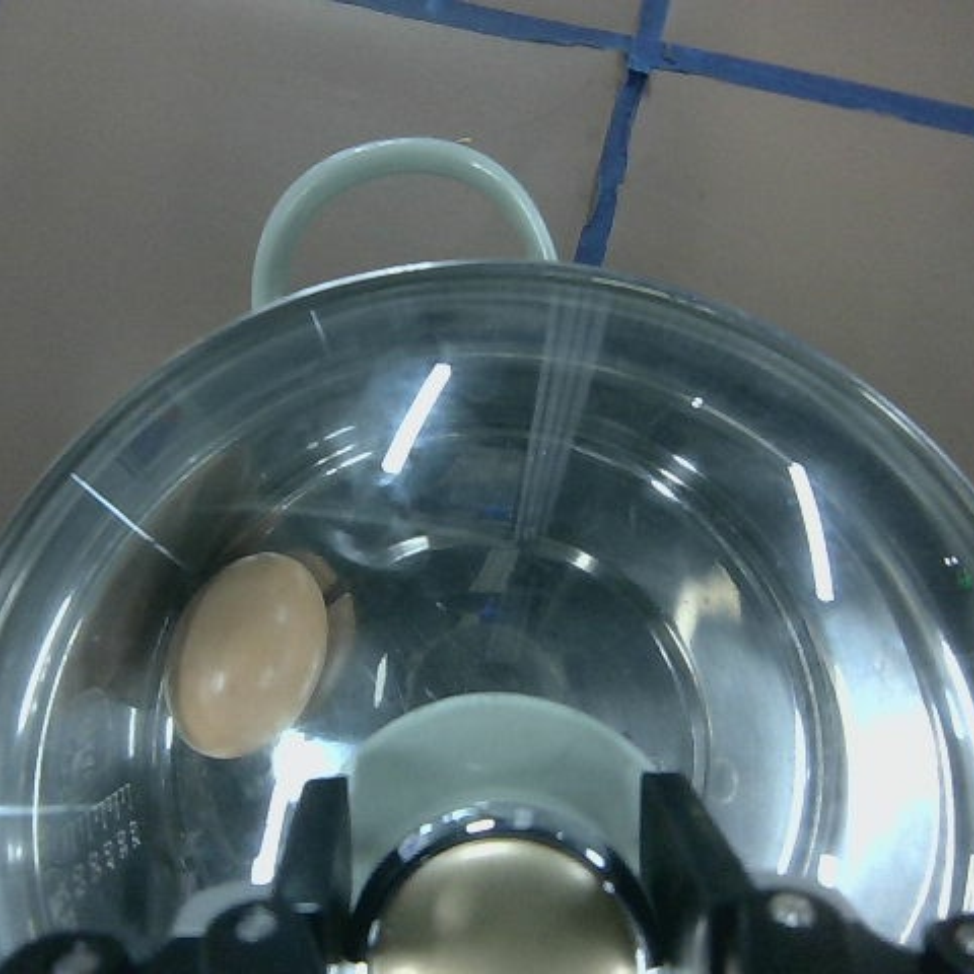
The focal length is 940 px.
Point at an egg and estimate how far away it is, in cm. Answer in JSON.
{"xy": [250, 638], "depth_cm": 25.2}
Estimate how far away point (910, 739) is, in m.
0.212
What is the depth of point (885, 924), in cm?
21.5
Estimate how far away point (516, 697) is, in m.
0.154
